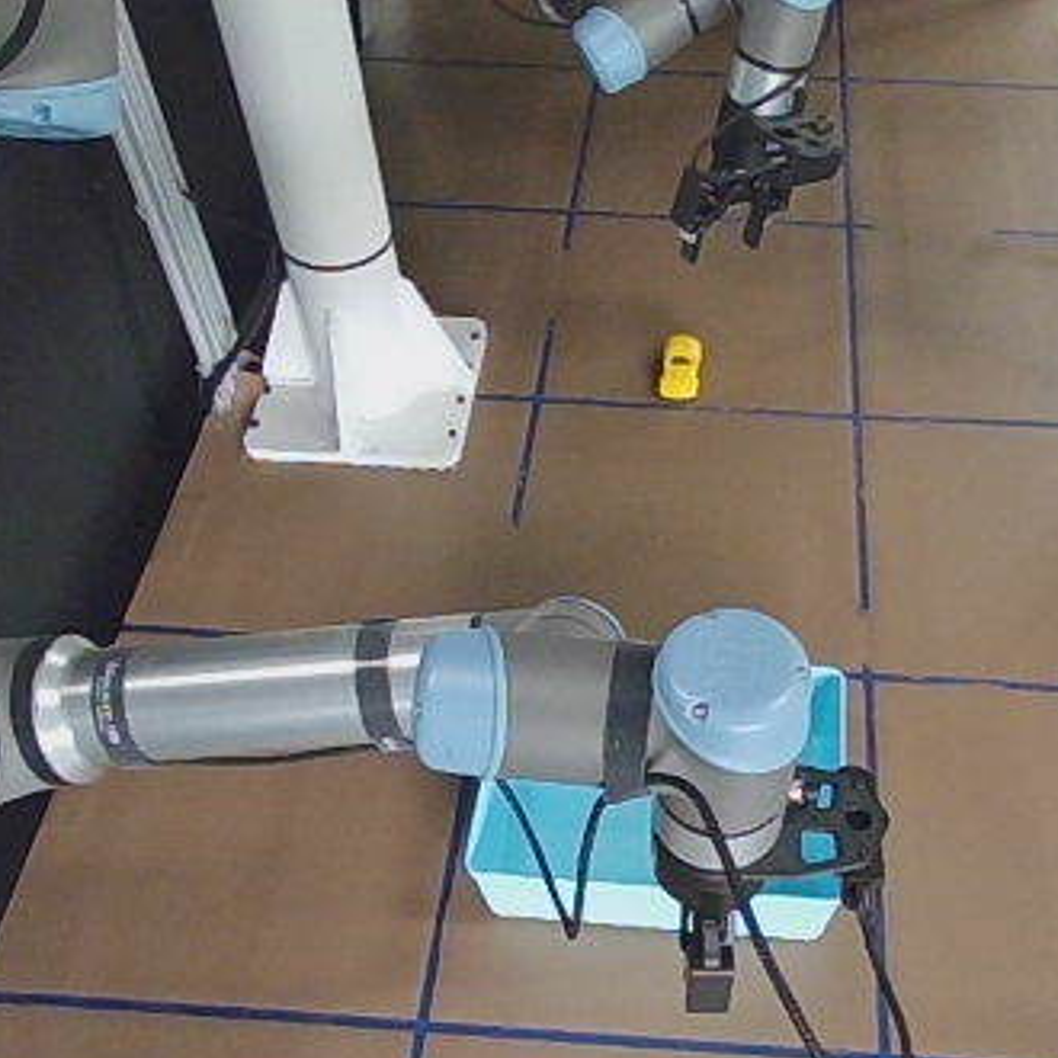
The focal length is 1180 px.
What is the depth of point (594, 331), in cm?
156.1
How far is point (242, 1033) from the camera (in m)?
1.020
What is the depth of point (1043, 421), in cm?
145.9
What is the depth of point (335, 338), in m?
1.347
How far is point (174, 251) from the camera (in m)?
1.316
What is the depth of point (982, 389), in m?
1.500
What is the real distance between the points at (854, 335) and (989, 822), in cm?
73.1
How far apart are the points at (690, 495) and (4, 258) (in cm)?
73.7
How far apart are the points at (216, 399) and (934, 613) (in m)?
0.910
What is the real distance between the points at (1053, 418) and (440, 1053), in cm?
104.2
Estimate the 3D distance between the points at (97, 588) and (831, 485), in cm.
88.7
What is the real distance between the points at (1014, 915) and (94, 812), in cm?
87.8
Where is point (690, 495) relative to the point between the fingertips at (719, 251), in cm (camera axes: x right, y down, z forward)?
-3.0, 26.2, 6.3
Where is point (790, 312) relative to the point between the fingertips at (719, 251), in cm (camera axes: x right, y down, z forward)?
11.1, -1.6, 26.0
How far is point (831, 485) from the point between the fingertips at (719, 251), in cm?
29.4
